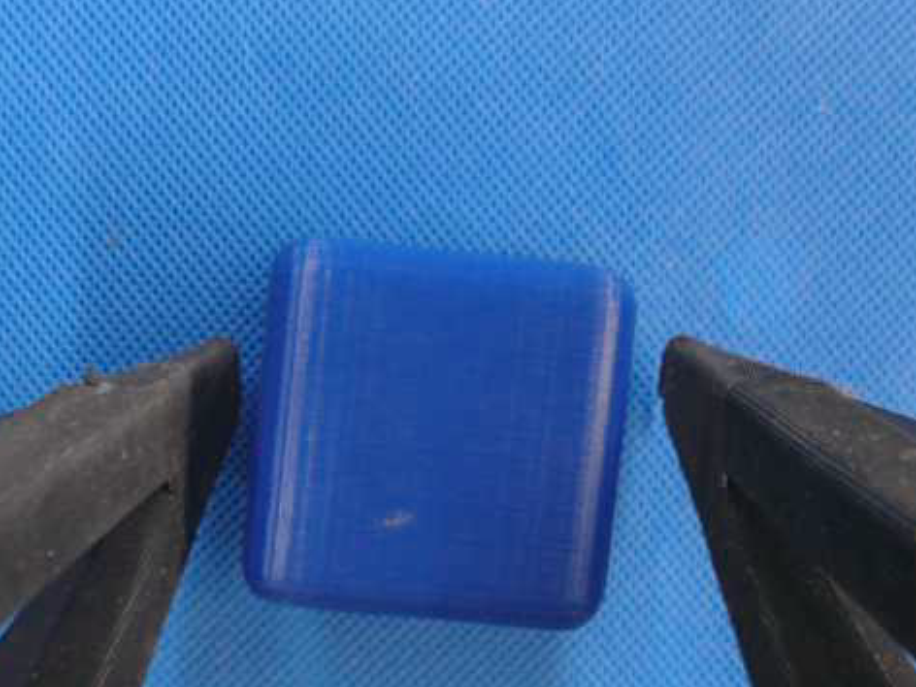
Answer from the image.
estimated depth of the blue block: 6 inches.
